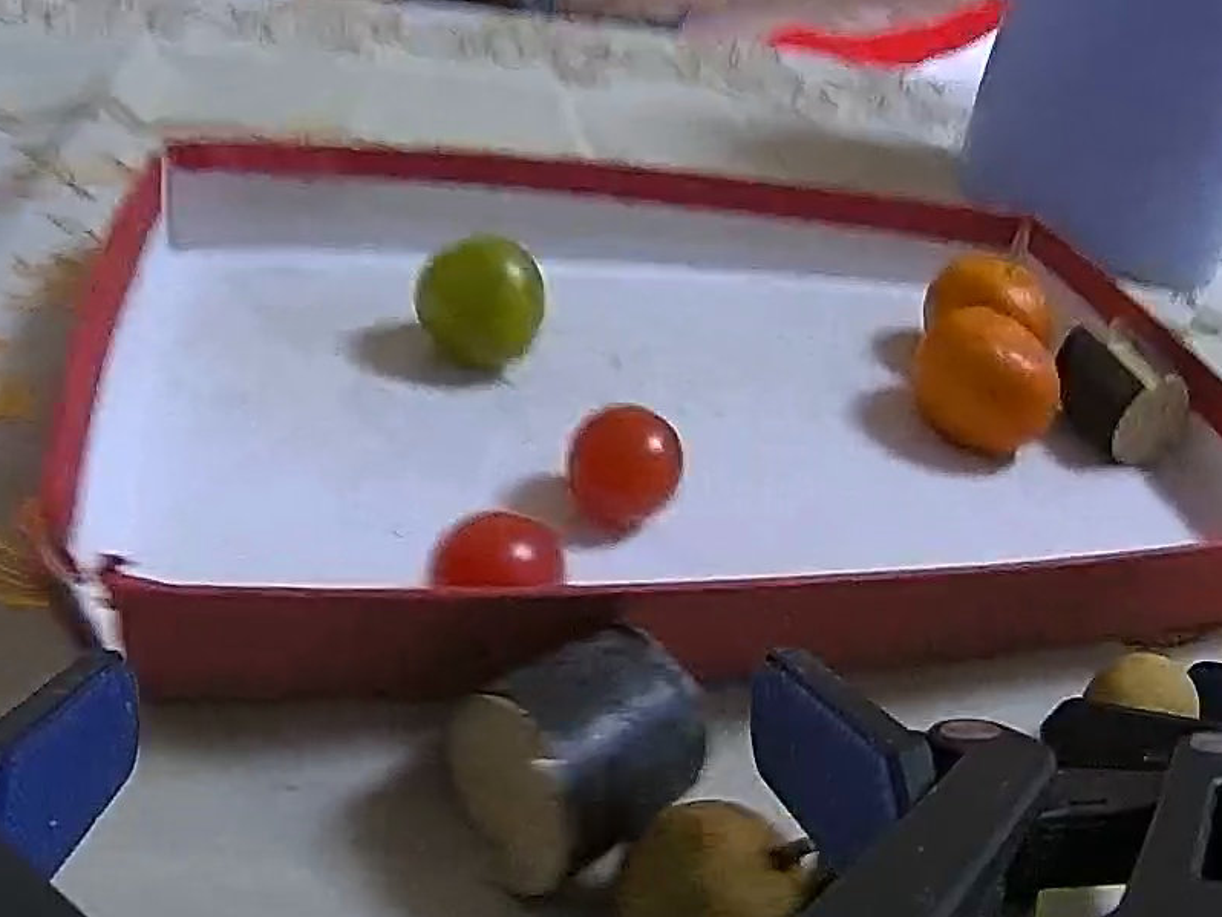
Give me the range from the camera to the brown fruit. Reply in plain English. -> 15.3 cm.
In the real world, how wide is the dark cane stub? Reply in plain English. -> Looks like 4.3 cm.
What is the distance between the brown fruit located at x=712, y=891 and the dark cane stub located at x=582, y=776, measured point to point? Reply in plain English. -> Best guess: 2.6 cm.
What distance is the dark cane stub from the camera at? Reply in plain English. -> Roughly 16.0 cm.
